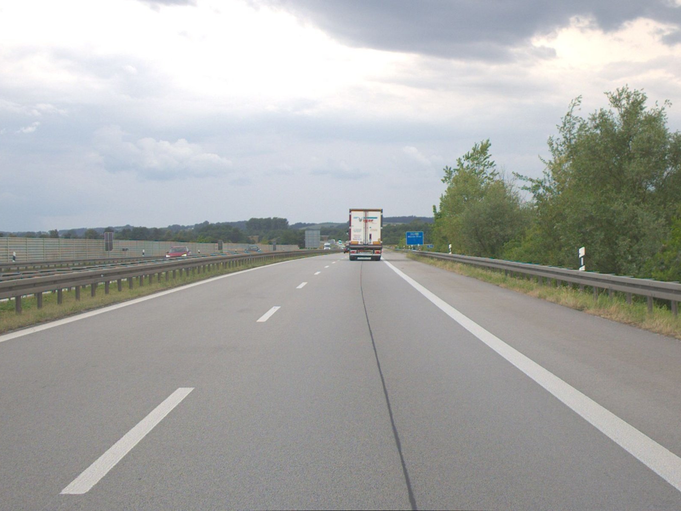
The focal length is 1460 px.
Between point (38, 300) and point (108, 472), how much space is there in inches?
868

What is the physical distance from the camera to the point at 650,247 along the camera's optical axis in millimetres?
43317

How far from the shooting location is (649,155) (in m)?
45.8

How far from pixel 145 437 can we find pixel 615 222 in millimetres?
35969

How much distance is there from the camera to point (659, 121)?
45.3 metres

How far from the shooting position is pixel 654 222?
43.5 meters

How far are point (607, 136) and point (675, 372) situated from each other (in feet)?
101

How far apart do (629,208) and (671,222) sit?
108 inches

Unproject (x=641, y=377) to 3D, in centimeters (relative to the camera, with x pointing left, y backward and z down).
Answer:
(-330, -1592, 132)

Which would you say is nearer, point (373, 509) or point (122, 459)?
point (373, 509)

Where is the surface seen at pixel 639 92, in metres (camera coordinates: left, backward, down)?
(-9.63, -46.87, -5.21)

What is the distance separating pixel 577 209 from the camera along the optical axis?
5363cm

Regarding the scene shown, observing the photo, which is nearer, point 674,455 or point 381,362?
point 674,455

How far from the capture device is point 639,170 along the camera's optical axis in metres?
45.0

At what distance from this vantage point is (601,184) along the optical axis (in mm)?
45977

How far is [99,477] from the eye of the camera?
9.19m

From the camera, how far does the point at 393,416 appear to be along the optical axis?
1237cm

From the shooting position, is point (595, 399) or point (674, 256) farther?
point (674, 256)

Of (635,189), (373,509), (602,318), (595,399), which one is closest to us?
(373,509)

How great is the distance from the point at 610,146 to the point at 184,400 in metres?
34.3

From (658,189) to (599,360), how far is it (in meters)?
29.1

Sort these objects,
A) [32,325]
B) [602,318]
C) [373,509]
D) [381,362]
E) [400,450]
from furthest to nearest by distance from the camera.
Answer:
1. [602,318]
2. [32,325]
3. [381,362]
4. [400,450]
5. [373,509]

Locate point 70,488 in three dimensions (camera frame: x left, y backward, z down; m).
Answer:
(1.62, -8.78, 1.39)
